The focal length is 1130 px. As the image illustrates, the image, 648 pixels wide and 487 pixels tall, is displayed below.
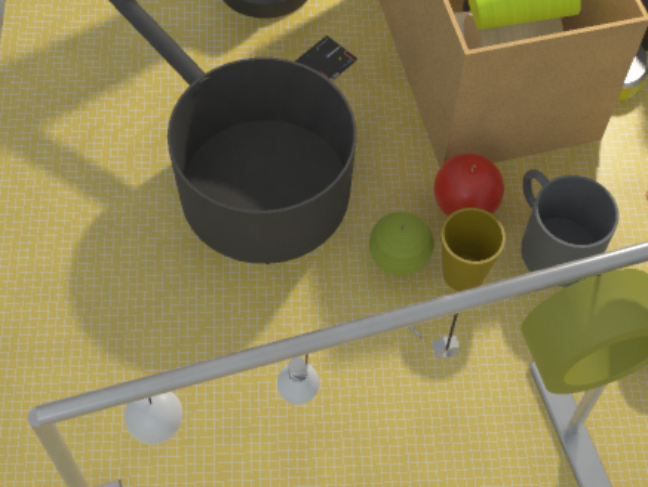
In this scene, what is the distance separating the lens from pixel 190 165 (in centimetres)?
130.2

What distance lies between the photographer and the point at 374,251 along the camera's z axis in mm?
1209

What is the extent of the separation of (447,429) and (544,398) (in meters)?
0.11

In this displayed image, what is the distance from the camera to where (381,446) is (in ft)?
3.77

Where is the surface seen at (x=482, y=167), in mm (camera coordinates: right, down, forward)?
(174, -83, 1228)

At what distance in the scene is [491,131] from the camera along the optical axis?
1.25 m

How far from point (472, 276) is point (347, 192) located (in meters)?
0.17

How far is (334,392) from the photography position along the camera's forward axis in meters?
1.18

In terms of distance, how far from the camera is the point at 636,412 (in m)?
1.17

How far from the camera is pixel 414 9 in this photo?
4.169 feet

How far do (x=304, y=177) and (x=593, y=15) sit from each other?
1.237ft

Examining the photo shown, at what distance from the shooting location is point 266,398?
1170 mm

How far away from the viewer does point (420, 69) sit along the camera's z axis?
1302 mm

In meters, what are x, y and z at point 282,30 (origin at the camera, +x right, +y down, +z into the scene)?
(-0.052, -0.266, 1.407)

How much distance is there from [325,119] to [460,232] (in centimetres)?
20.8

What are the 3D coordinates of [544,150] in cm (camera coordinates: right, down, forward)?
(26.0, -10.9, 132.1)
